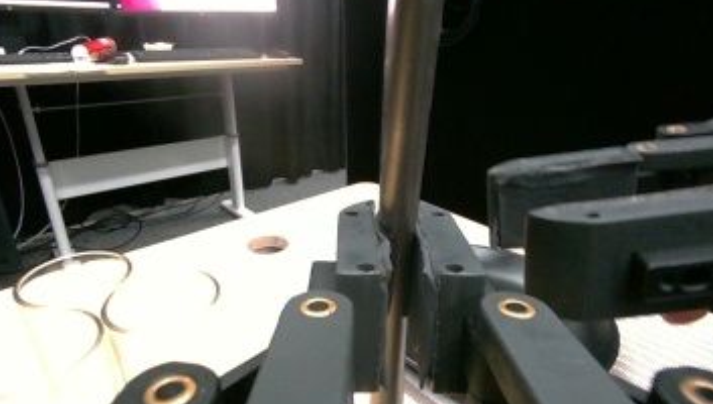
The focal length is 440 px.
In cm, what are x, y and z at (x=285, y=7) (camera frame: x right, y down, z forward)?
(-35.9, -98.4, 223.5)

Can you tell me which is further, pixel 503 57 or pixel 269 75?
pixel 269 75

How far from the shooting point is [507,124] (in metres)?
1.382

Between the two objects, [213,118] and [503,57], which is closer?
[503,57]

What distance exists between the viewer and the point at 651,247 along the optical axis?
82 millimetres

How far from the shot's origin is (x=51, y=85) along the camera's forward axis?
1.633 meters

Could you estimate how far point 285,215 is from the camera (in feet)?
1.994

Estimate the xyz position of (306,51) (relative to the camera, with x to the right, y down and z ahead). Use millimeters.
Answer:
(-276, -817, 2403)

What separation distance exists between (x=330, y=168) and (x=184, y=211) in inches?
38.50

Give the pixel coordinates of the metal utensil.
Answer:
(411, 102)

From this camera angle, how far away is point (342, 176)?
270.0 centimetres

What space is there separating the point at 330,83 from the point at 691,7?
1.850m

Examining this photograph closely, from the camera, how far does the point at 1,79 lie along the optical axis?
1094 mm

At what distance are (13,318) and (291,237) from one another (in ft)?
1.112

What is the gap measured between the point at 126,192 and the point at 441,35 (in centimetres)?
157.6

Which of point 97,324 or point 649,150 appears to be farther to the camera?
point 97,324

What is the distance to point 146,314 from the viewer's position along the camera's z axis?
0.263 metres

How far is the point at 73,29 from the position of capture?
165.4 cm
